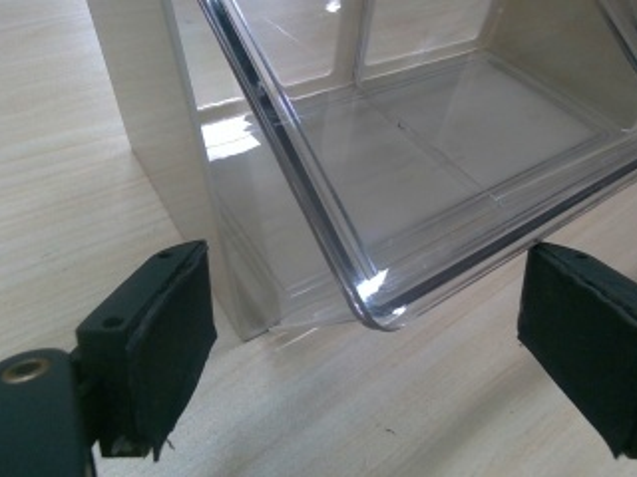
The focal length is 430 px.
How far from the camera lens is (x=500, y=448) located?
140 millimetres

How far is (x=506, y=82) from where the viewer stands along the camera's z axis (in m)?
0.29

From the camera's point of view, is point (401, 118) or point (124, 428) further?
point (401, 118)

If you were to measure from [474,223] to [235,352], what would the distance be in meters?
0.12

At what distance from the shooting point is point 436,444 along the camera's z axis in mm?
139

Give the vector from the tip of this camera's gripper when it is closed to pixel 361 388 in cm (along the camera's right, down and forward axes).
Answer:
(0.4, 4.4, 3.6)

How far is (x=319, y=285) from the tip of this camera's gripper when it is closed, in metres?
0.06

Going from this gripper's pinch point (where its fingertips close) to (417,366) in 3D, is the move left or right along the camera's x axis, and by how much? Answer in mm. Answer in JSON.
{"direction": "right", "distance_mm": 25}

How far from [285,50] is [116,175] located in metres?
0.14

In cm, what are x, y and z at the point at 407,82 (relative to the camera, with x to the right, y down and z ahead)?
(5.7, -10.1, 27.9)

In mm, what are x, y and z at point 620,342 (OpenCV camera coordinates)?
(50, 17, 70)

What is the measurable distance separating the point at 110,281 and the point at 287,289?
68 mm

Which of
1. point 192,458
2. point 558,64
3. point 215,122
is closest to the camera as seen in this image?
point 192,458

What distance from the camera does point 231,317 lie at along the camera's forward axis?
6.16 inches

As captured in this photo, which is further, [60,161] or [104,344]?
[60,161]

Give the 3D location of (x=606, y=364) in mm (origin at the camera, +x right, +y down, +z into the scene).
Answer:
(50, 22, 74)

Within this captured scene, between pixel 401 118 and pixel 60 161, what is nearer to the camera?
pixel 60 161

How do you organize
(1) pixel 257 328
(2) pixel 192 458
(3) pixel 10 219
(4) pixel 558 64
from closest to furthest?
1. (2) pixel 192 458
2. (1) pixel 257 328
3. (3) pixel 10 219
4. (4) pixel 558 64

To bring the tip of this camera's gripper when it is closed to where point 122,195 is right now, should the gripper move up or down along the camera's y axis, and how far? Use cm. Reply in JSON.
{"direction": "up", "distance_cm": 2.7}

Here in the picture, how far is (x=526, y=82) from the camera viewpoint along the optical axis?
0.964ft

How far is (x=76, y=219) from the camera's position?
18.5 centimetres

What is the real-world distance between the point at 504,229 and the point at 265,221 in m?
0.12

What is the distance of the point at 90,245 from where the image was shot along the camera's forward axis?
177 millimetres

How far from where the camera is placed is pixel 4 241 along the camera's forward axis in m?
0.17

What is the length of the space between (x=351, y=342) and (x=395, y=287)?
0.276ft

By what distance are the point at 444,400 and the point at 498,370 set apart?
1.00 inches

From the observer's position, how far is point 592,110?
27.6 cm
